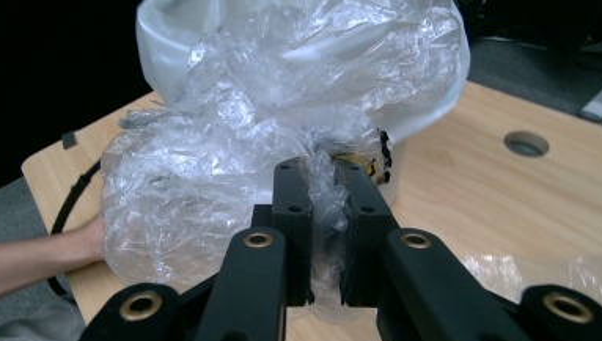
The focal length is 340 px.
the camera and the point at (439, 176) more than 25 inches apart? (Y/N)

N

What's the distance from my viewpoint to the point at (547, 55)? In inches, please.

Roughly 63.9 inches

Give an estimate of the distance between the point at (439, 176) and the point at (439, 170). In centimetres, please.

Roughly 1.0 centimetres

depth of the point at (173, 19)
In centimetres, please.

Roughly 26.3 centimetres

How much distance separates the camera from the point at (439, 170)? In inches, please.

Roughly 16.6 inches

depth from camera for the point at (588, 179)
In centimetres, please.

Roughly 39.0 centimetres

